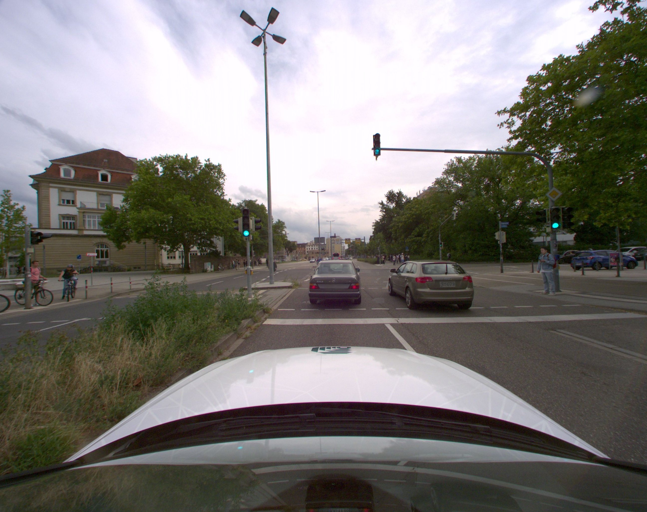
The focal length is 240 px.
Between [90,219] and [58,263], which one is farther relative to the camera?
[90,219]

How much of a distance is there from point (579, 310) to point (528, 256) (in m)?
32.7

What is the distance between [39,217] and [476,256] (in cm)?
7069

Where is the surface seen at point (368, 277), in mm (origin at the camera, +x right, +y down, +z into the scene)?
(2984, 1630, 17751)

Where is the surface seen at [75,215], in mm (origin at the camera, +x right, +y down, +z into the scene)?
(-41393, -6376, 39672)

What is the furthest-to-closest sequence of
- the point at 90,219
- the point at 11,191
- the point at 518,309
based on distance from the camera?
the point at 90,219 → the point at 11,191 → the point at 518,309

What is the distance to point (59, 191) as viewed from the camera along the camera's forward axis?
38.7m

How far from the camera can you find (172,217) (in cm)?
3373

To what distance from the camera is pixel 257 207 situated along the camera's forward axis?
209 feet

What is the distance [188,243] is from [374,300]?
35.0 m

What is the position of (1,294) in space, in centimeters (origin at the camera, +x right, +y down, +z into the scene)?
(-1198, 146, 887)

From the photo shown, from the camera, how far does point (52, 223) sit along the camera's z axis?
125 ft

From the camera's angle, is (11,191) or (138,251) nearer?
(11,191)

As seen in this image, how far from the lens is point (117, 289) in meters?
15.6

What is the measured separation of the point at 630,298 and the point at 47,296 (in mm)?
24422

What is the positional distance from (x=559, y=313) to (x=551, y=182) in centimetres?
1228

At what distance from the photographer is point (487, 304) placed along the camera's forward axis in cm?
757

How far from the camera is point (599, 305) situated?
6.93m

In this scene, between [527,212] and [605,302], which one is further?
[527,212]

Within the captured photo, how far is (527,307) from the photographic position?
6914mm

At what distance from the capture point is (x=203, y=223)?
29864mm

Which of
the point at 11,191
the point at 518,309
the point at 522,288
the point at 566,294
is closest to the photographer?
the point at 518,309

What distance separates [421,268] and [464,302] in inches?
51.4
